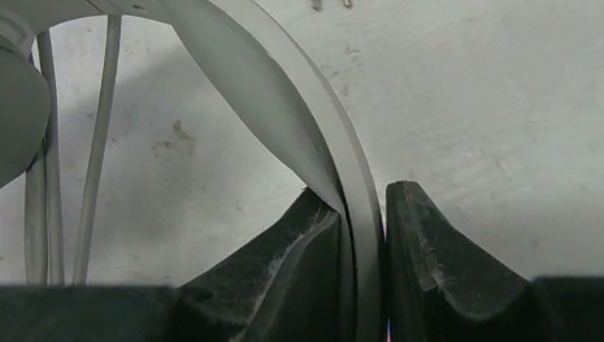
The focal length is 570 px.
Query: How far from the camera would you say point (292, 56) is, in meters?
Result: 0.122 m.
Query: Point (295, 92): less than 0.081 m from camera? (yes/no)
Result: No.
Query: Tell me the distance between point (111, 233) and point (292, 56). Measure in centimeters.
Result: 15.8 cm.
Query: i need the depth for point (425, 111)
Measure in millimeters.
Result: 214 mm.
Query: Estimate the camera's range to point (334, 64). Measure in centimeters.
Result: 22.7 cm.
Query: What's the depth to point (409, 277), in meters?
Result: 0.084 m.
